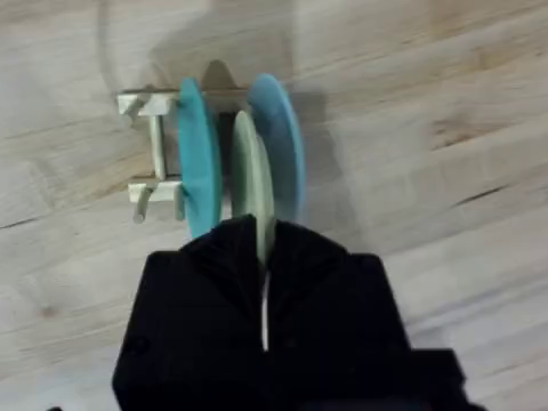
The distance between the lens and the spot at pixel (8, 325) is 35.5 centimetres.
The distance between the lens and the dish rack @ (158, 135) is 31.4 centimetres.
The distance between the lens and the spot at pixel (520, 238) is 42.6 centimetres.
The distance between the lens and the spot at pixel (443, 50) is 34.5 centimetres.
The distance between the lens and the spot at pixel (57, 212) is 33.0 centimetres.
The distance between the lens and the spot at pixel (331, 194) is 37.0 centimetres.
